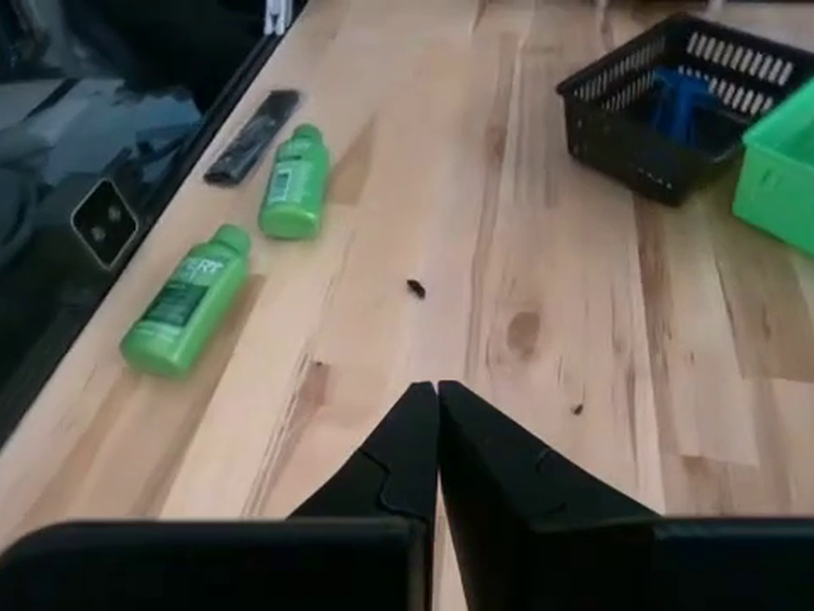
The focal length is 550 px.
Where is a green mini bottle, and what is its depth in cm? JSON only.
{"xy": [167, 338], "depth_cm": 28.4}
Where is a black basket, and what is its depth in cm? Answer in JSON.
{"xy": [755, 68], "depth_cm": 39.6}
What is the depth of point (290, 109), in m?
0.458
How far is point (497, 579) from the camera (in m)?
0.067
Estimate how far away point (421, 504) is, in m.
0.060
